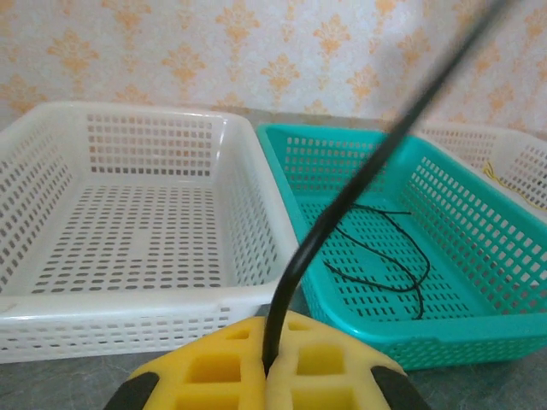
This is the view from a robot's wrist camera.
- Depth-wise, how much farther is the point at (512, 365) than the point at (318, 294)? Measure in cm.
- About 9.9 cm
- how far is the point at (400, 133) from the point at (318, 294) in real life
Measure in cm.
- About 17.3 cm
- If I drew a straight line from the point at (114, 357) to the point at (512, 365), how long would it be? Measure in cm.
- About 35.5 cm
